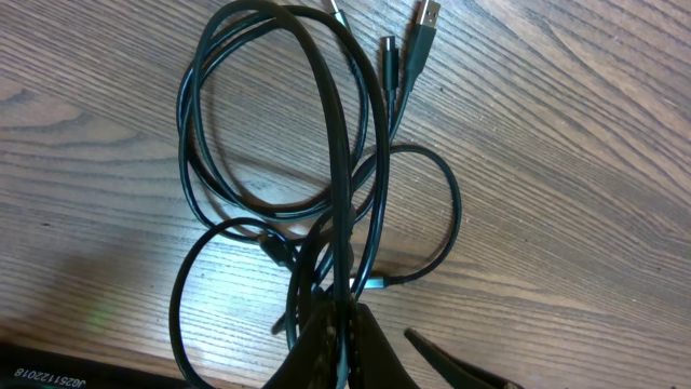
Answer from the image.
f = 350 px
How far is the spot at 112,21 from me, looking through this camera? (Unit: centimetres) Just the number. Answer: 18.5
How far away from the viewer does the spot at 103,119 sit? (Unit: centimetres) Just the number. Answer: 20.6
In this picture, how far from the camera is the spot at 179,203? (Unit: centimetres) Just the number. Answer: 23.4
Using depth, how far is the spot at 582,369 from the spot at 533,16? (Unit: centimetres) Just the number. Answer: 34.5
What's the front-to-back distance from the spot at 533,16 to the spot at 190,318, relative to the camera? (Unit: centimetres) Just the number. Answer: 7.0
